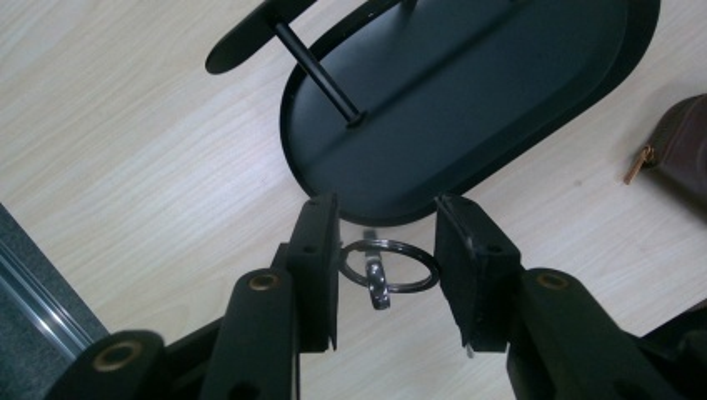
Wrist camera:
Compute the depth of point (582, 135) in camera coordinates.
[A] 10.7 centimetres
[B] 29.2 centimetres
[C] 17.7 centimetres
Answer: [B] 29.2 centimetres
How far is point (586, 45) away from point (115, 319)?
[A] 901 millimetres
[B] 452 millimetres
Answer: [B] 452 millimetres
